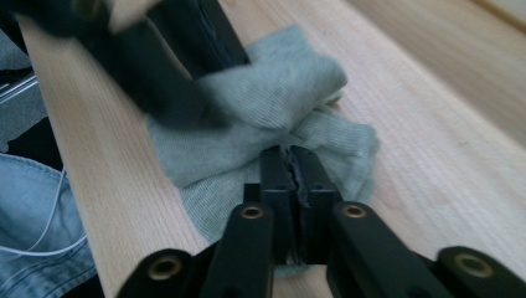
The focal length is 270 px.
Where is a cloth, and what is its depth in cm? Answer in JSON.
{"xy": [271, 94], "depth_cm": 8.1}
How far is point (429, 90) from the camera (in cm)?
12.1
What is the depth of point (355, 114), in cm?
12.3
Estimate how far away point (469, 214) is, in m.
0.10
